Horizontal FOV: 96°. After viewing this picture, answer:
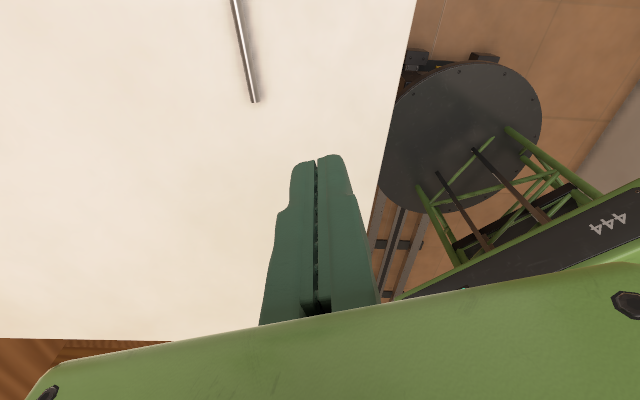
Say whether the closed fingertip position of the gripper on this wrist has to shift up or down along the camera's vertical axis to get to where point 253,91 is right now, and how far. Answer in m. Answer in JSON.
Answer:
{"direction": "up", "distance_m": 0.085}

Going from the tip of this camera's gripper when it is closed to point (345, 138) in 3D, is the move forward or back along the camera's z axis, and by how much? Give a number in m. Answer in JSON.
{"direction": "forward", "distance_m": 0.176}

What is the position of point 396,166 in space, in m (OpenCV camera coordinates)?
(0.238, -0.104, 0.896)

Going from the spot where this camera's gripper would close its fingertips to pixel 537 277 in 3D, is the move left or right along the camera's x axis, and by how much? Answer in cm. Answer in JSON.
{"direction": "right", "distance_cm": 3.3}

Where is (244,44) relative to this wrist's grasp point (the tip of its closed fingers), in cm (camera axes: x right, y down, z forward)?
(-6.8, -11.8, 11.1)

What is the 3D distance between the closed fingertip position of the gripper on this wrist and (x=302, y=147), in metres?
0.187

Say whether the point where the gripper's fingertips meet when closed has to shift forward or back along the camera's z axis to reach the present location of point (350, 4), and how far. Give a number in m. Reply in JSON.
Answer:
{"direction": "forward", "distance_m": 0.102}

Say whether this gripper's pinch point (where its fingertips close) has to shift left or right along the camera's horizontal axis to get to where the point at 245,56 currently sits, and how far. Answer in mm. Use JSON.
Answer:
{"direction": "left", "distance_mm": 69}

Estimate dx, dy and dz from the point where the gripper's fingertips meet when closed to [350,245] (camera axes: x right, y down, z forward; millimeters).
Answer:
(7, 33, -68)

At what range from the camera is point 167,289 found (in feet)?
1.569

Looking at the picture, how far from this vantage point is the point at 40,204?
0.370 m

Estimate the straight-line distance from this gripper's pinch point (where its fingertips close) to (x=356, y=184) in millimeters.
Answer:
218

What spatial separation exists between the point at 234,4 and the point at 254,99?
78 millimetres

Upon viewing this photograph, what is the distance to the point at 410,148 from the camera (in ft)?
2.820

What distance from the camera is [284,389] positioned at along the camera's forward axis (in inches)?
1.63

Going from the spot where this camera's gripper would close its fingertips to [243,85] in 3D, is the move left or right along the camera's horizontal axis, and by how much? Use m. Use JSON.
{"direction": "left", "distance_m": 0.077}

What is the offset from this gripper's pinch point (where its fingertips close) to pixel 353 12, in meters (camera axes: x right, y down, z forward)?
(0.028, -0.143, 0.106)

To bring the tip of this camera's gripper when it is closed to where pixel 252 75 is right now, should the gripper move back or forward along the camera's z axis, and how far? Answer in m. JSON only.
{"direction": "forward", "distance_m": 0.127}
